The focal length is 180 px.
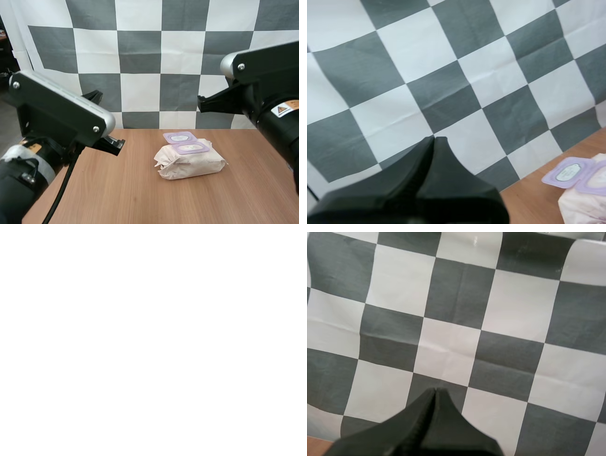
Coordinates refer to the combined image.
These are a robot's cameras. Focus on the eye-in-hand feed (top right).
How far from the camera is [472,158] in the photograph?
0.512 metres

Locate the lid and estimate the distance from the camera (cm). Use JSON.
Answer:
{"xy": [567, 172], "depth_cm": 37.8}

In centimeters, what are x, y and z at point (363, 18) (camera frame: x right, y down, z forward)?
(-24.5, -23.3, 45.3)

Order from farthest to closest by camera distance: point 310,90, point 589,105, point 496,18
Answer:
point 589,105, point 496,18, point 310,90

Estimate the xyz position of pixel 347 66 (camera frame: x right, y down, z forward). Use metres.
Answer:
(-0.278, -0.110, 0.445)

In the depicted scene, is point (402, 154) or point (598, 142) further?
point (598, 142)

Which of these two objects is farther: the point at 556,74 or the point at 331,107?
the point at 556,74

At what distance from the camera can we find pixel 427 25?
1.580 ft

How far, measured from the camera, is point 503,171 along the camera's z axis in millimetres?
519

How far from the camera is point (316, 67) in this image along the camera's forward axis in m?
0.431

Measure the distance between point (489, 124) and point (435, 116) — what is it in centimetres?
15.8

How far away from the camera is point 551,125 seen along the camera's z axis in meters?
0.544

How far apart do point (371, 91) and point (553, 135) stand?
529 millimetres

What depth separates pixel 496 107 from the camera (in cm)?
53.2

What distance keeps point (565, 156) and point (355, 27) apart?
2.192ft

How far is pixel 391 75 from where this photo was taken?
0.468m

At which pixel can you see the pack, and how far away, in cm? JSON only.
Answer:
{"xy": [587, 205], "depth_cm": 30.6}

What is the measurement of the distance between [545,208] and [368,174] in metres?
0.433

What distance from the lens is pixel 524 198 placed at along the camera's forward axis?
1.478ft
